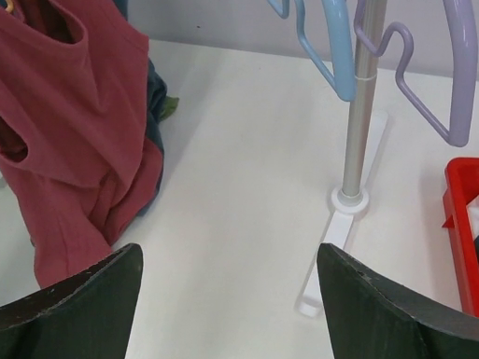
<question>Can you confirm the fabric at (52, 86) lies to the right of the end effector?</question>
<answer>No</answer>
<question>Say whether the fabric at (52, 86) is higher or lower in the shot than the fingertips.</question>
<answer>Higher</answer>
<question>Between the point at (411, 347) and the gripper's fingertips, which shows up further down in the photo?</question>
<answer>The point at (411, 347)</answer>
